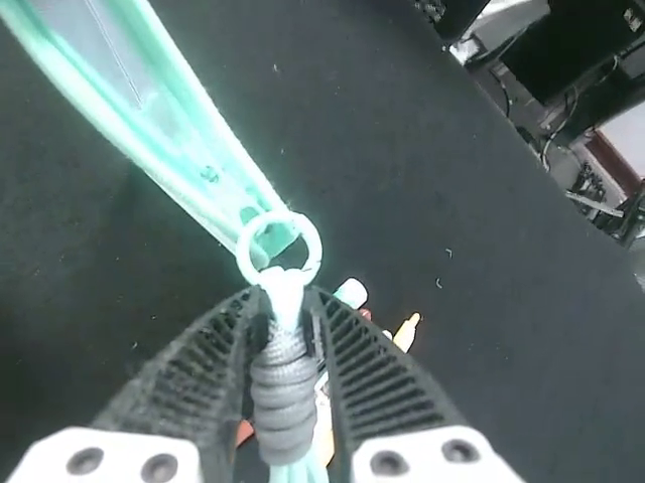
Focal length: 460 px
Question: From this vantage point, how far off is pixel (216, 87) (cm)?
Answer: 36.6 cm

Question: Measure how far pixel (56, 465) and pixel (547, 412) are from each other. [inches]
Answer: 15.6 in

